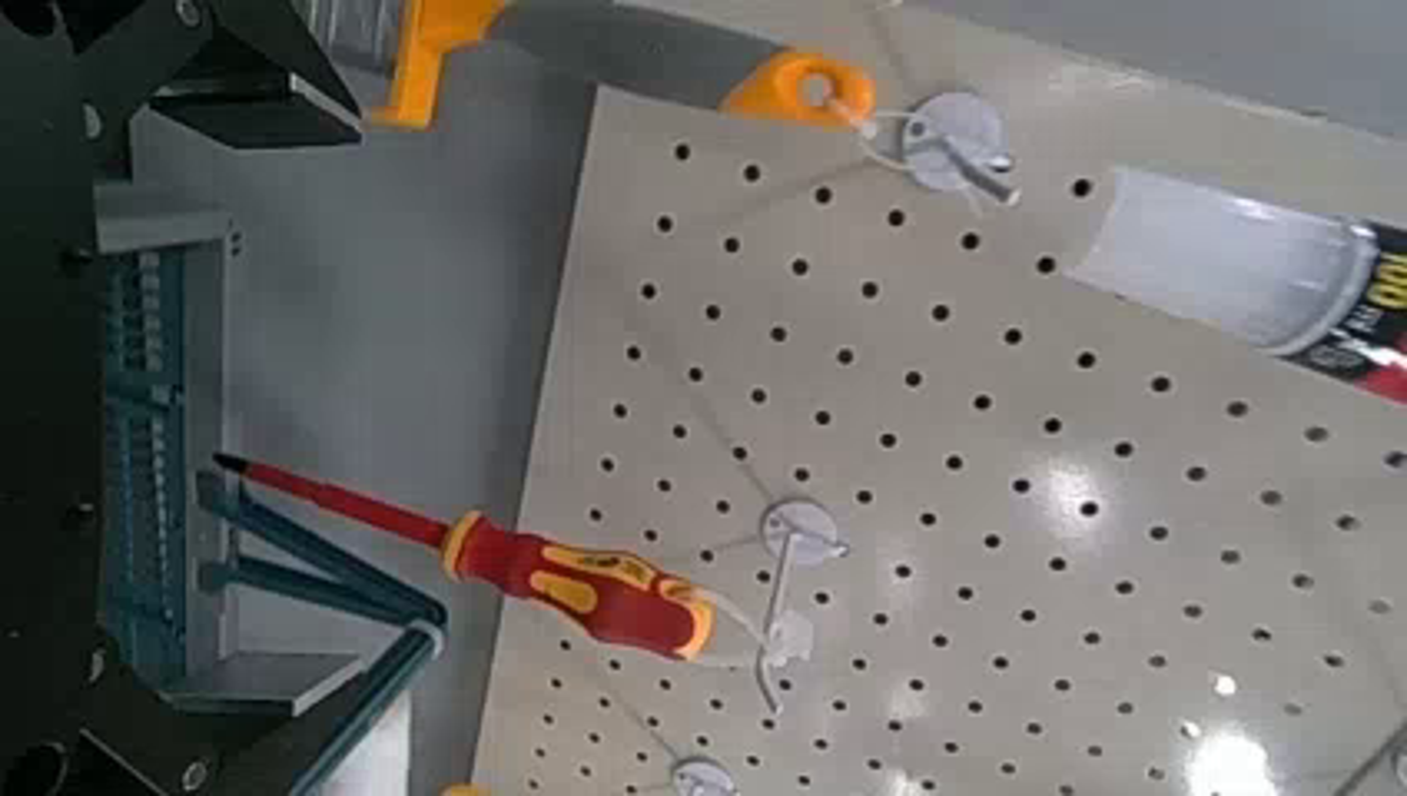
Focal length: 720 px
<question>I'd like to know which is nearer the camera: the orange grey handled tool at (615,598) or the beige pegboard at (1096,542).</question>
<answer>orange grey handled tool</answer>
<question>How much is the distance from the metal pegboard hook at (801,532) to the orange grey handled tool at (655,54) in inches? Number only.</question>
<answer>8.2</answer>
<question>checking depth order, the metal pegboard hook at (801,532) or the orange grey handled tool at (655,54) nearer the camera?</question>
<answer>orange grey handled tool</answer>
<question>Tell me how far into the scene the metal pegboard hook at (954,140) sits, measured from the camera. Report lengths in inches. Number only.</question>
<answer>10.0</answer>
